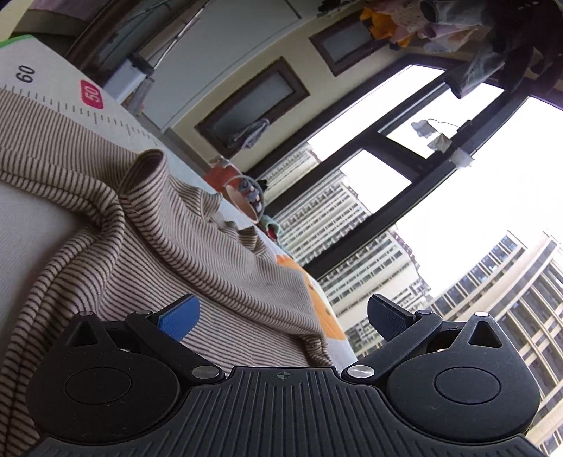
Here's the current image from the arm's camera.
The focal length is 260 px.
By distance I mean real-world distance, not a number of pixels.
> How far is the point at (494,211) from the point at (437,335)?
The point at (494,211) and the point at (437,335) are 1290 millimeters apart.
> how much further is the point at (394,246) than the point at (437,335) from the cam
Measured from the camera, the point at (394,246) sits behind the point at (437,335) by 1110 millimeters.
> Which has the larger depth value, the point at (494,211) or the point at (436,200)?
When the point at (494,211) and the point at (436,200) are compared by camera distance, the farther is the point at (436,200).
